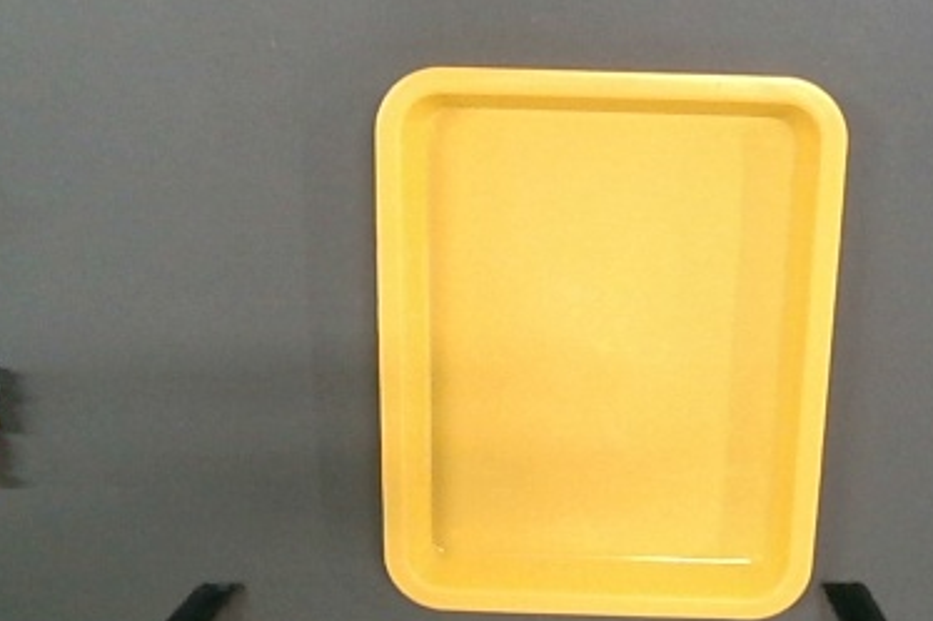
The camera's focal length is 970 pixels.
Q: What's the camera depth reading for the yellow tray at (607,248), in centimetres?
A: 57.9 centimetres
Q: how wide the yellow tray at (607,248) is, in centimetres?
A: 26.4 centimetres
